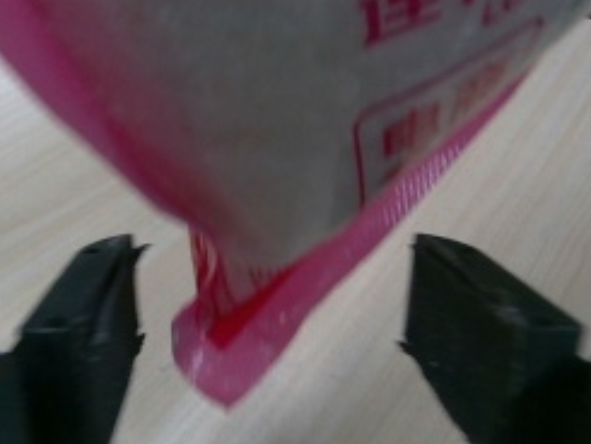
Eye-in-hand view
Is the spot at pixel [452, 172] or is the spot at pixel [324, 355] the farther one from the camera? The spot at pixel [452, 172]
I wonder if the spot at pixel [317, 392] is further away from the camera than the spot at pixel [529, 203]. No
Pick the farther one: the spot at pixel [505, 240] or the spot at pixel [177, 404]. The spot at pixel [505, 240]
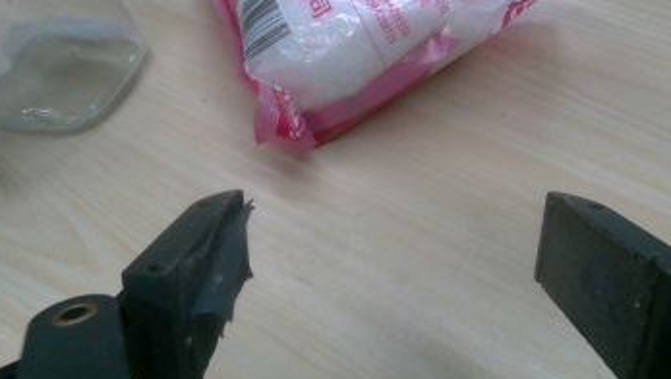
Is the spot at pixel [474, 159] or is the spot at pixel [455, 337] the farther one from the camera? The spot at pixel [474, 159]
I wonder if the spot at pixel [292, 231] is further away from the camera than the spot at pixel [379, 368]. Yes
